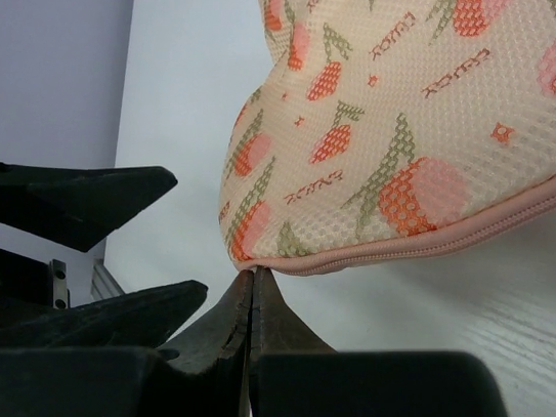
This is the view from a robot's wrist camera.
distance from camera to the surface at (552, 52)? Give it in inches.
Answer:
4.1 inches
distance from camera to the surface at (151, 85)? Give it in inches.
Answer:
21.8 inches
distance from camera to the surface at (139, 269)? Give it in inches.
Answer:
21.9 inches
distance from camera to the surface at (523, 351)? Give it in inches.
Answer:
7.1 inches
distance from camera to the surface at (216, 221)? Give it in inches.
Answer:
15.7 inches
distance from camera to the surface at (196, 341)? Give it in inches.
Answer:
3.2 inches
